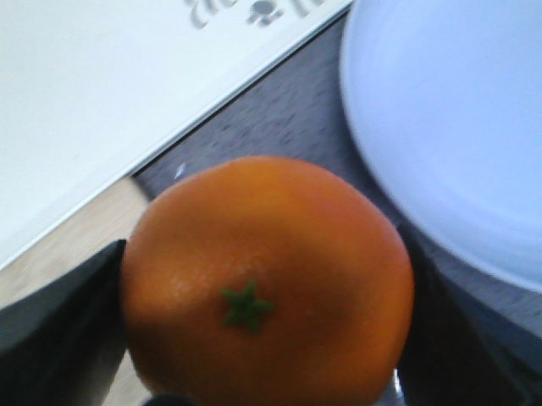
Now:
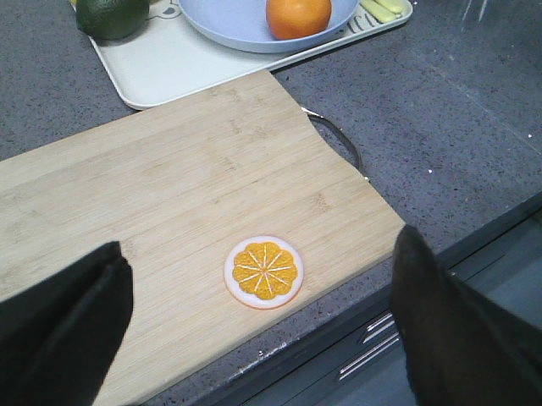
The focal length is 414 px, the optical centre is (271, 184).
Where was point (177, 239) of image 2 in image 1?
out of view
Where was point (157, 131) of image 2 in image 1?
out of view
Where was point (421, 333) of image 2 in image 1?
on the gripper
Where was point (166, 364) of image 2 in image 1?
out of view
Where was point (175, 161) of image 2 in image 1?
out of view
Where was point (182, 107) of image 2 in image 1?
out of view
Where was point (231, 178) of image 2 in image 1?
out of view
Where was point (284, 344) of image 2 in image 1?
out of view
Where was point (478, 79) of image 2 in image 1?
out of view
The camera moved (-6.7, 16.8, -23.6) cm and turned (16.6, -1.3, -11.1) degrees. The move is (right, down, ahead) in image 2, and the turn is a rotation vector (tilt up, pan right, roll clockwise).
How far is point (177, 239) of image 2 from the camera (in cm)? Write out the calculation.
In image 1: out of view, so can't triangulate
Estimated depth ≈ 32.2 cm
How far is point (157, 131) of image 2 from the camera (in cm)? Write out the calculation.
In image 1: out of view, so can't triangulate
Estimated depth ≈ 38.9 cm
